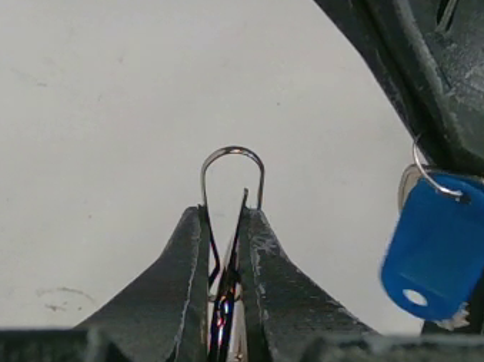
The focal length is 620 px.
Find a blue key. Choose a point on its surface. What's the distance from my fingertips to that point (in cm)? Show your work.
Where the fingertips would meet: at (232, 224), depth ≈ 14.9 cm
Blue key: at (441, 248), depth ≈ 13.1 cm
Forward = object depth - fingertip depth = 13.1 - 14.9 = -1.8 cm
Right of the fingertips ≈ 4.4 cm
Down from the fingertips ≈ 0.3 cm
Distance = sqrt(forward^2 + right^2 + down^2) = sqrt((-1.8)^2 + 4.4^2 + 0.3^2) = 4.8 cm
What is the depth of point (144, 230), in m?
0.475
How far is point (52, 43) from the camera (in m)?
0.686
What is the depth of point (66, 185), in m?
0.513
